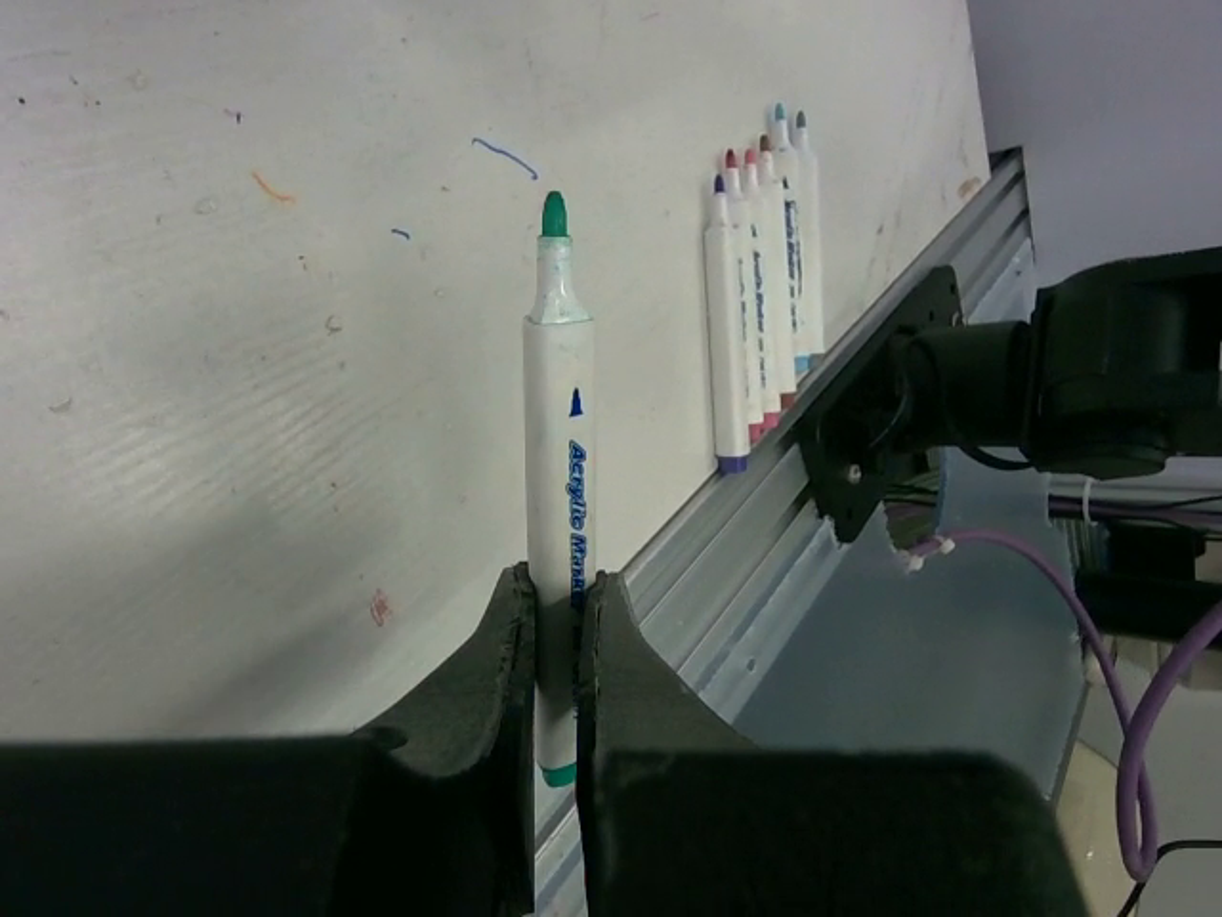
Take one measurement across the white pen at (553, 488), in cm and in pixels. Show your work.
Real span: about 1.1 cm
Edge pixels: (525, 489), (592, 488)
Span in pixels = sqrt((592 - 525)^2 + (489 - 488)^2) = 67 px
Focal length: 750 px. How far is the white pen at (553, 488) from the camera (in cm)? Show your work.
Distance = focal length * real span / span in pixels = 750 * 1.1 / 67 = 12.3 cm
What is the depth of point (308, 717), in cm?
17.7
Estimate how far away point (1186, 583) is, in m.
0.726
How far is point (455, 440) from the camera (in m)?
0.205
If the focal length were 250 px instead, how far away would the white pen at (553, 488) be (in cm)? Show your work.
Distance = focal length * real span / span in pixels = 250 * 1.1 / 67 = 4.1 cm
